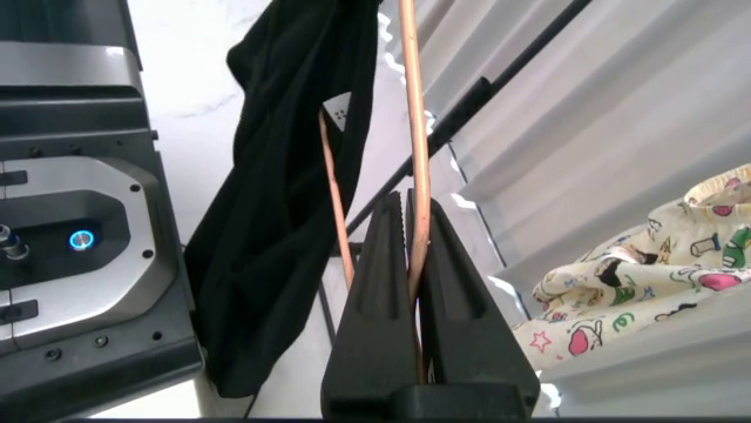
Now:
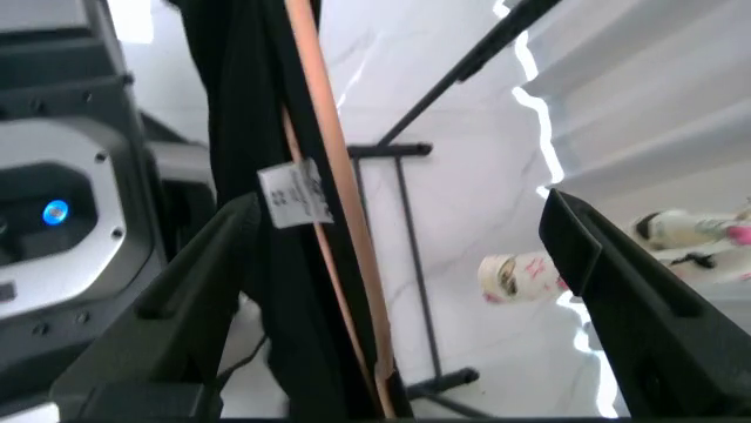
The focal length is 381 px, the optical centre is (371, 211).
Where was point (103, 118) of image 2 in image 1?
[134, 160]
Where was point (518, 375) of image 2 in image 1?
out of view
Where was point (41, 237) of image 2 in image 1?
[66, 262]
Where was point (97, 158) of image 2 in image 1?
[132, 188]
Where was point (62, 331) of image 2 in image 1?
[76, 358]
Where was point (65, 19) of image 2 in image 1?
[115, 80]
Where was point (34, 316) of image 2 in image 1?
[49, 340]
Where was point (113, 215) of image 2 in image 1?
[143, 238]
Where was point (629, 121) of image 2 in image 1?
[551, 210]
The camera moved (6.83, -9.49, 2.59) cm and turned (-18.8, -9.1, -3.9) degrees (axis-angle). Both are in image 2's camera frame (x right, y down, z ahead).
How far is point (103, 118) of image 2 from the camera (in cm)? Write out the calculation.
In image 1: (134, 160)
Lens distortion: small
With the camera's turn undone = (134, 160) rotated by (18.8, 9.1, 3.9) degrees = (200, 17)
Parallax in y = 17 - 118 = -101 px
Pixels from centre = 17 - 211 = -194 px
Depth = (focal length * move down - pixels from centre * move ahead) / parallax = (381 * (-9.49) - (-194) * 2.59) / (-101) = (-3615.69 - (-502.46)) / (-101) = -3113.23 / (-101) = 30.8 cm
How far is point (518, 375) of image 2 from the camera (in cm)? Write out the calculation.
In image 1: out of view, so can't triangulate
Depth ~ 120.2 cm
